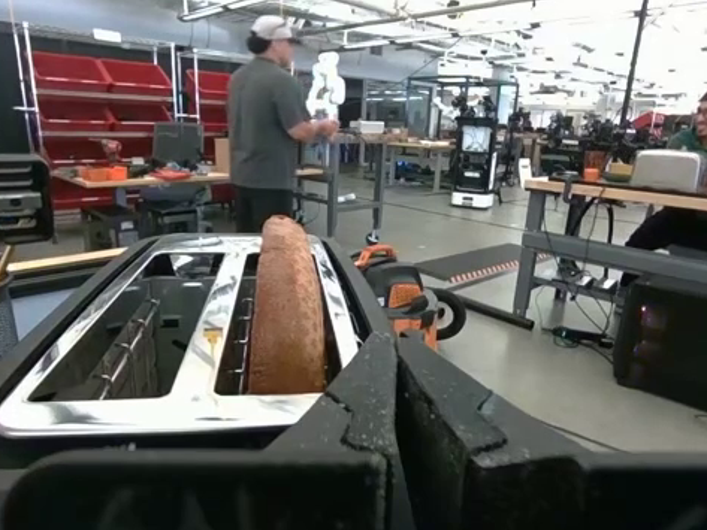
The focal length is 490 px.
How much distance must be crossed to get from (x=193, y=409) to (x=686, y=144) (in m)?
2.786

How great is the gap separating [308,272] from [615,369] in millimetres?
2405

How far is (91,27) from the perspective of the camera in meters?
4.061

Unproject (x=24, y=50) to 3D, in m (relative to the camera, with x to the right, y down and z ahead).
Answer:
(-2.489, -1.629, 3.562)

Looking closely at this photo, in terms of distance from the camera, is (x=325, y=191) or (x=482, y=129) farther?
(x=482, y=129)

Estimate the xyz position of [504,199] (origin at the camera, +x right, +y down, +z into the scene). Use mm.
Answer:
(1760, -766, 5676)

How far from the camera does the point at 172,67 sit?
13.644 feet

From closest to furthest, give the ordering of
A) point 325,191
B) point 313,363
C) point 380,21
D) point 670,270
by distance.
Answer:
point 313,363 → point 670,270 → point 325,191 → point 380,21

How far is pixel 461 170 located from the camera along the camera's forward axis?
5.486 m

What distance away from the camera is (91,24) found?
4066 mm

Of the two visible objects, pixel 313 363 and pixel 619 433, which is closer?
pixel 313 363

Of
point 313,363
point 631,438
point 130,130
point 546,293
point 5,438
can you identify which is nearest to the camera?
point 5,438

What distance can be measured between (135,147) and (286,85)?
2199mm

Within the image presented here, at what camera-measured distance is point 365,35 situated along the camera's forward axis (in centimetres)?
518.7

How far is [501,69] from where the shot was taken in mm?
5318

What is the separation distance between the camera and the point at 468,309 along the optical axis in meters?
2.853

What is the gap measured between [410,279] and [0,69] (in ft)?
11.941

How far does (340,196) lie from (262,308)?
414.4 cm

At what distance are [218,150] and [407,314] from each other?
87.59 inches

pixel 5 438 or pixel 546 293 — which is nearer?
pixel 5 438

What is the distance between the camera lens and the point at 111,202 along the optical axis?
308.7 cm

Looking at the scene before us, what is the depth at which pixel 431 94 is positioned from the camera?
543.7cm

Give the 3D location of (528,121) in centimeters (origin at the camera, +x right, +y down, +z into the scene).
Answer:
(182.7, -149.9, 508.6)
